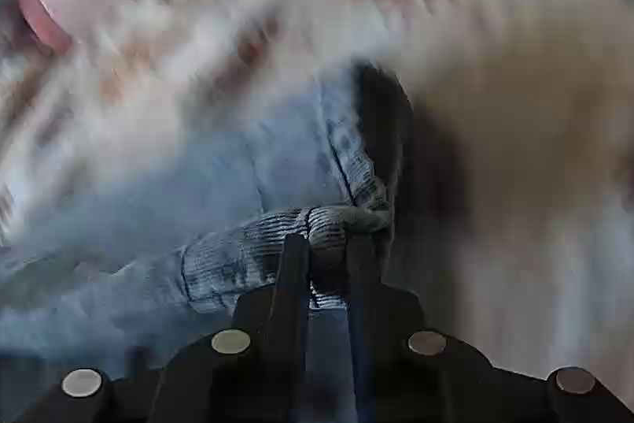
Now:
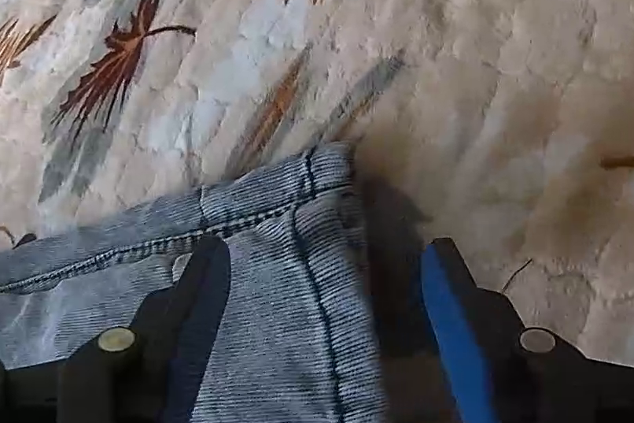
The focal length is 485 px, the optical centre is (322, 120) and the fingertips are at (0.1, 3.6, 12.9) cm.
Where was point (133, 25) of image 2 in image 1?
[260, 34]
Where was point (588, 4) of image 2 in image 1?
[584, 13]
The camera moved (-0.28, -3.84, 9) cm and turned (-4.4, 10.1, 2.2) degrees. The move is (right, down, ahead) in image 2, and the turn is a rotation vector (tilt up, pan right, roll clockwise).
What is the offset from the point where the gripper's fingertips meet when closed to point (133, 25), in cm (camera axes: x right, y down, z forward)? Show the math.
Same point in image 1: (260, 34)
Lens distortion: too large to triangulate
Depth ≈ 29.5 cm
Right of the camera ≈ -12.3 cm
Down from the camera ≈ -6.2 cm
Offset = (right, down, depth) − fingertips = (-12.3, -6.2, 29.5) − (0.1, 3.6, 12.9) = (-12.4, -9.8, 16.6) cm
Between the fingers? no
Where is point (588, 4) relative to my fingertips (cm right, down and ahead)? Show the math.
Same point in image 1: (584, 13)
Lens distortion: too large to triangulate
Depth ≈ 15.8 cm
Right of the camera ≈ 10.0 cm
Down from the camera ≈ -4.3 cm
Offset = (right, down, depth) − fingertips = (10.0, -4.3, 15.8) − (0.1, 3.6, 12.9) = (9.9, -7.9, 2.9) cm
Between the fingers? no
